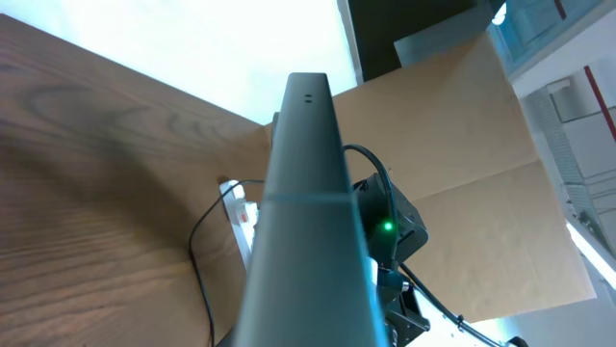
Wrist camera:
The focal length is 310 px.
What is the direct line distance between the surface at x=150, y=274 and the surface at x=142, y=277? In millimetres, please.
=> 14 mm
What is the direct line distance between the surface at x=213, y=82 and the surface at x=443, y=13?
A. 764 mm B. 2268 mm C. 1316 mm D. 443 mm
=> A
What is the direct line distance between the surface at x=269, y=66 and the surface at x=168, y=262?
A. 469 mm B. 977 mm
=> A
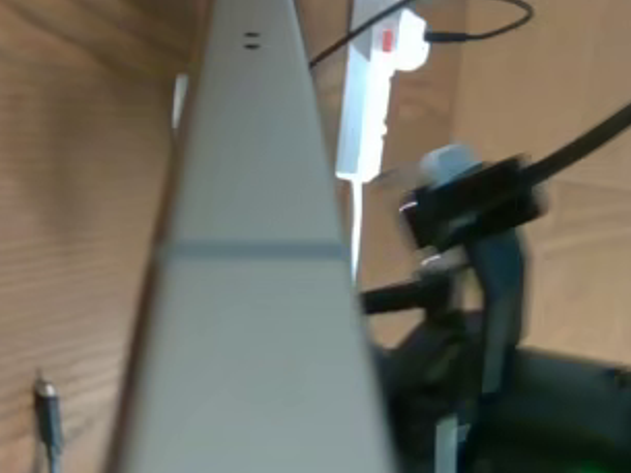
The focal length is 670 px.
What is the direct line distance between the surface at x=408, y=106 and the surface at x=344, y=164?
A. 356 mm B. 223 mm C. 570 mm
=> B
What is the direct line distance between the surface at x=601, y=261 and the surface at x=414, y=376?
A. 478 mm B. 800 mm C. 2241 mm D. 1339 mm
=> B
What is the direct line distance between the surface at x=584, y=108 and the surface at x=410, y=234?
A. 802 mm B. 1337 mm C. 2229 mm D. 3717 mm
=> A
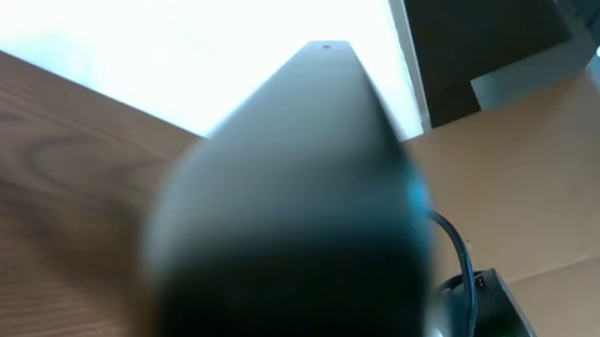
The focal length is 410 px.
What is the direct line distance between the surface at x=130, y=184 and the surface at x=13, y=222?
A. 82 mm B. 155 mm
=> B
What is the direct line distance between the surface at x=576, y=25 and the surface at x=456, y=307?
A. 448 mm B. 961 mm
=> B
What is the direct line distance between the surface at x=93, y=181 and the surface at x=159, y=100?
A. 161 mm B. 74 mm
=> A
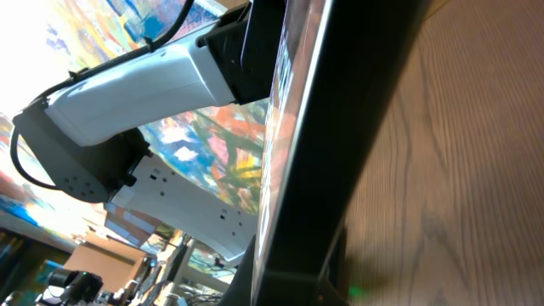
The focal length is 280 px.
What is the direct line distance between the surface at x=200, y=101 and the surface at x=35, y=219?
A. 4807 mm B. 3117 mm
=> A
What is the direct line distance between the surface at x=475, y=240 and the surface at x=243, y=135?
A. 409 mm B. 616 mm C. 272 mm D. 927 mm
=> D
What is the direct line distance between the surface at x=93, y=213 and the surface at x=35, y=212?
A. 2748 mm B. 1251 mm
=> B
